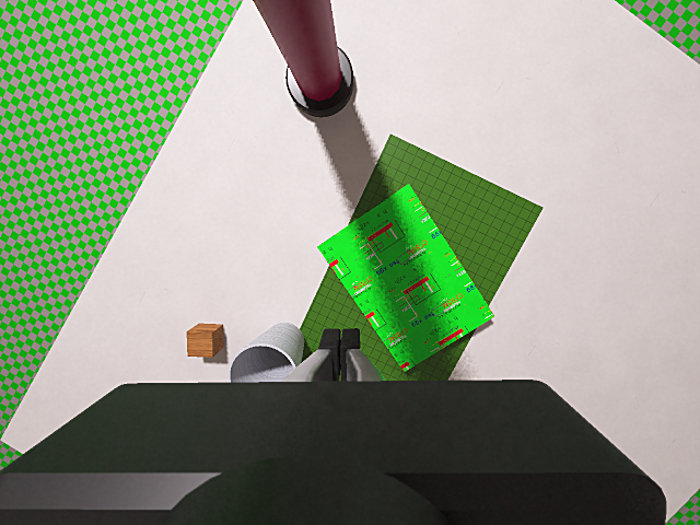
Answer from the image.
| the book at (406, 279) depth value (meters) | 0.454 |
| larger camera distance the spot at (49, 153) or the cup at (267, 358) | spot at (49, 153) |
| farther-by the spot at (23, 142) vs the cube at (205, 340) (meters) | 0.884 |
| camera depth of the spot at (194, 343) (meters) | 0.471 |
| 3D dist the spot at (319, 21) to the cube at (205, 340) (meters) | 0.412 |
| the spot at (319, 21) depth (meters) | 0.263 |
